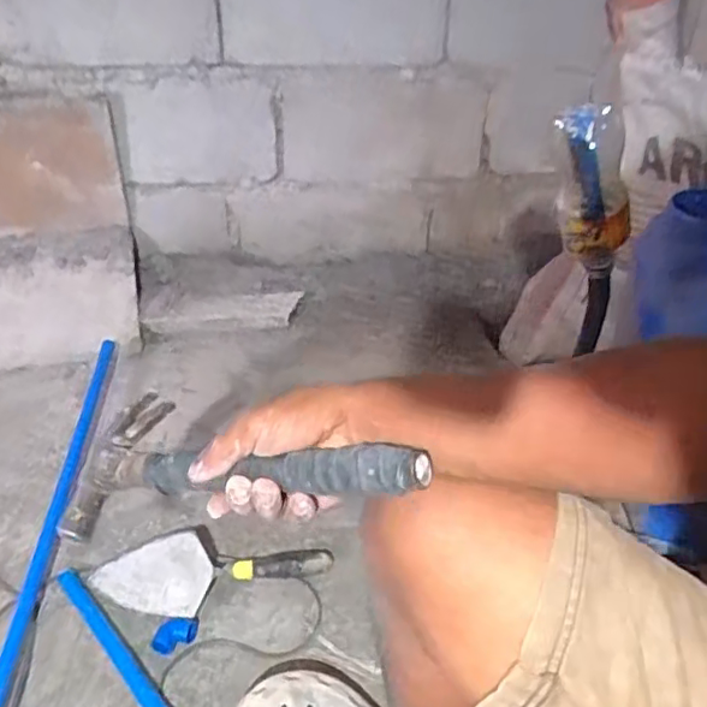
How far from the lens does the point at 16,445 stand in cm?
107.5

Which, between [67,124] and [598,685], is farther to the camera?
[67,124]

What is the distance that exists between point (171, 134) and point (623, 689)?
119.7cm

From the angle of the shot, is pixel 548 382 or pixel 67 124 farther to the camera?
pixel 67 124

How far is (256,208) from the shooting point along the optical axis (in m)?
1.40

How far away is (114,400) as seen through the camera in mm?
1199

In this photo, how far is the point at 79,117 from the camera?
4.007ft

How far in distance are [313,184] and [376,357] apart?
376mm

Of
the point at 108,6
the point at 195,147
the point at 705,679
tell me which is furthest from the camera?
the point at 195,147

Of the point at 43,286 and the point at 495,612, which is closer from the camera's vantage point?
the point at 495,612

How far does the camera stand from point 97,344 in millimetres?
1250

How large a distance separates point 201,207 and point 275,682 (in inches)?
37.70

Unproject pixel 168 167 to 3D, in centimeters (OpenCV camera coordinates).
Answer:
(-35.9, -36.2, 132.5)

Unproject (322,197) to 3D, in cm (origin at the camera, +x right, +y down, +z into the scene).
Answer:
(-6.3, -32.1, 140.3)

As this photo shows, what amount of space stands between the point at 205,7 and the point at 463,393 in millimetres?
1019

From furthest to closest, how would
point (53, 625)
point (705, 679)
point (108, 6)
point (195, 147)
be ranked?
1. point (195, 147)
2. point (108, 6)
3. point (53, 625)
4. point (705, 679)

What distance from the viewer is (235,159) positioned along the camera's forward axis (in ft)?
4.36

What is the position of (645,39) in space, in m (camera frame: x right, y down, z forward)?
(0.540, -0.582, 1.260)

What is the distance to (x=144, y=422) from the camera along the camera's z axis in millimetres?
585

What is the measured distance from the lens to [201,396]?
1217 millimetres

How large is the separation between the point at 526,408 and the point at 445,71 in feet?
3.54

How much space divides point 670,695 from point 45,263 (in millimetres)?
1249

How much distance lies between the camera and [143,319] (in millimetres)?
1297
